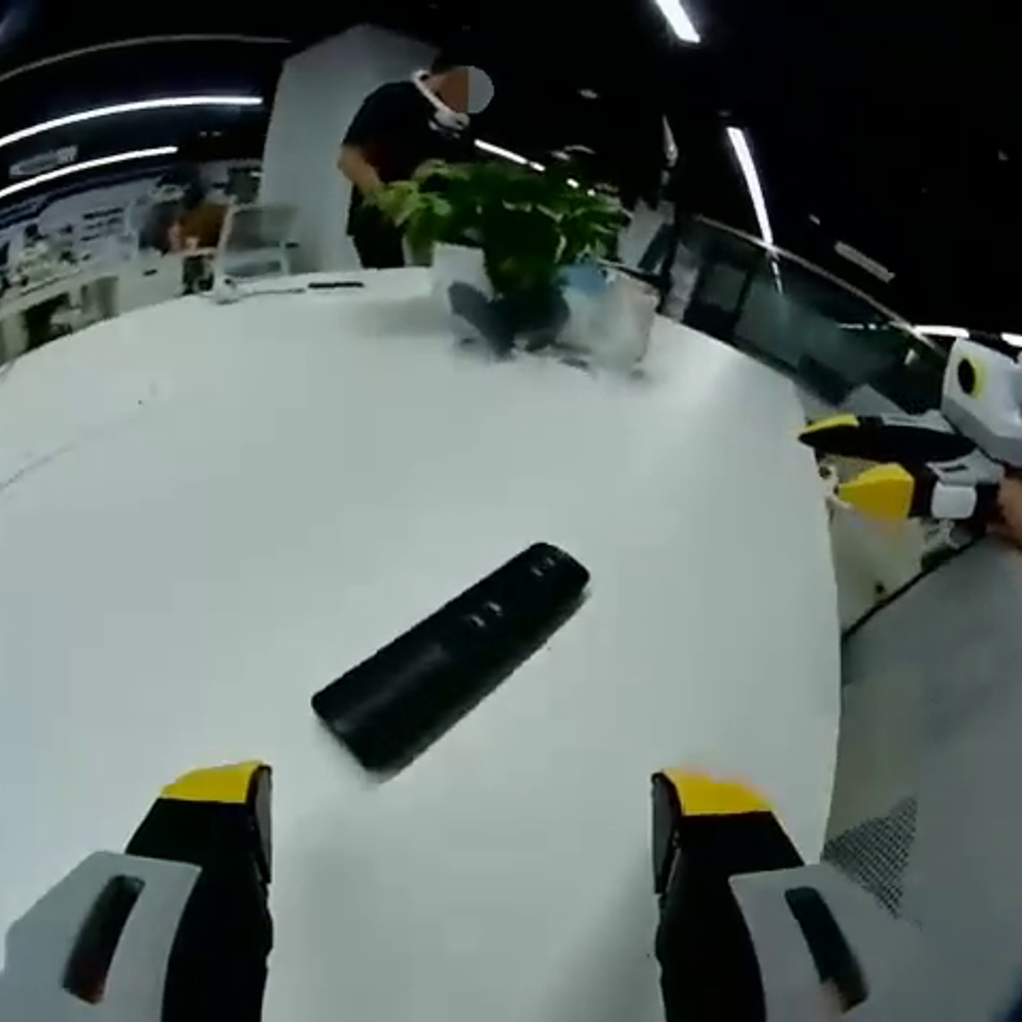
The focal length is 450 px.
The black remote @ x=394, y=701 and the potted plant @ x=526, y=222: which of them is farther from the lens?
The potted plant
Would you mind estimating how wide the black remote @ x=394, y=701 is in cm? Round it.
4 centimeters
